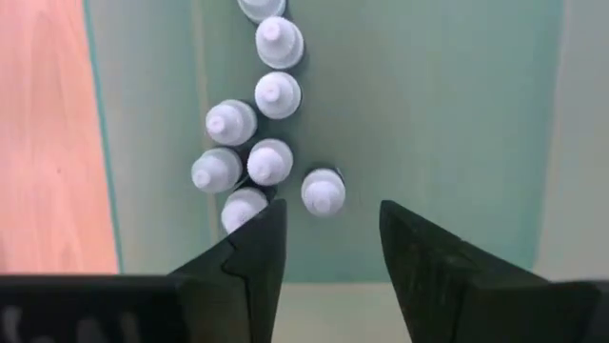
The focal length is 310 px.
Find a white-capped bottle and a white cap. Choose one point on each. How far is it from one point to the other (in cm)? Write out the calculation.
White-capped bottle: pixel (216, 171), depth ~ 11.2 cm
White cap: pixel (278, 94), depth ~ 11.0 cm
Gap across the image ~ 3.5 cm
Depth gap = 11.2 - 11.0 = 0.2 cm
Straight-line distance = sqrt(gap across the image**2 + depth gap**2) = sqrt(3.5**2 + 0.2**2) = 3.5 cm
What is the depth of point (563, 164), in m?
0.148
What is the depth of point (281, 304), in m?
0.170
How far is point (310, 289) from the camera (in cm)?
16.7
